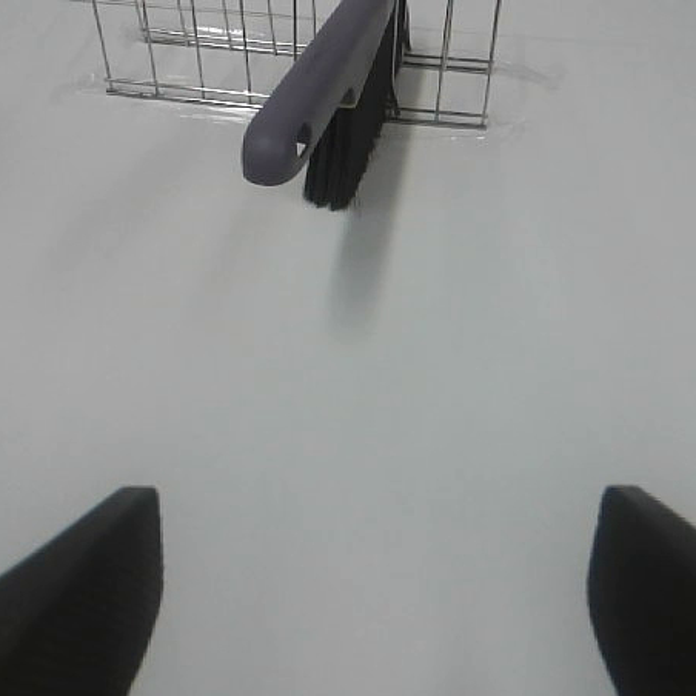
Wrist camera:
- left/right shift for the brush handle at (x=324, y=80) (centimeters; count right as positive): -2
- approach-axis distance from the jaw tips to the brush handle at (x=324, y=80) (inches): 12
